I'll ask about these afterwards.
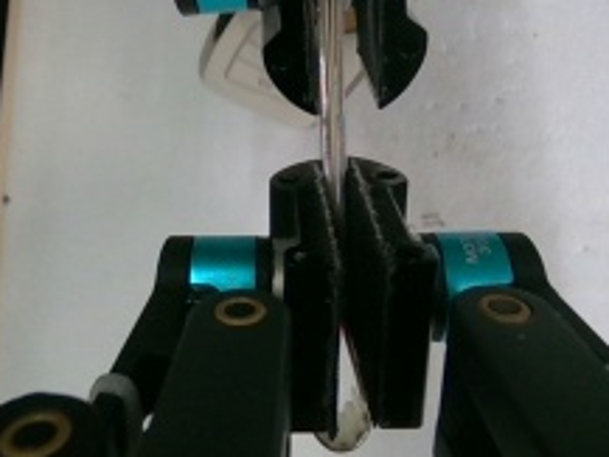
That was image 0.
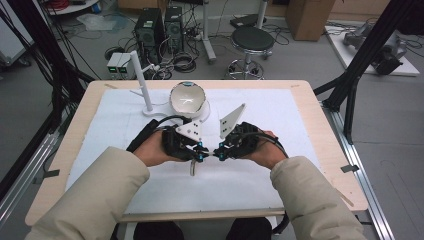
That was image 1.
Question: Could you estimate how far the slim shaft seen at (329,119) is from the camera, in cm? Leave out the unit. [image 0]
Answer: 9.6

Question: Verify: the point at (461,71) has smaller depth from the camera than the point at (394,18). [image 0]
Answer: no

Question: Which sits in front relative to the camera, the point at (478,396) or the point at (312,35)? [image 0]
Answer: point at (478,396)

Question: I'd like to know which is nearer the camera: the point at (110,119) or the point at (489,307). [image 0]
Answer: point at (489,307)

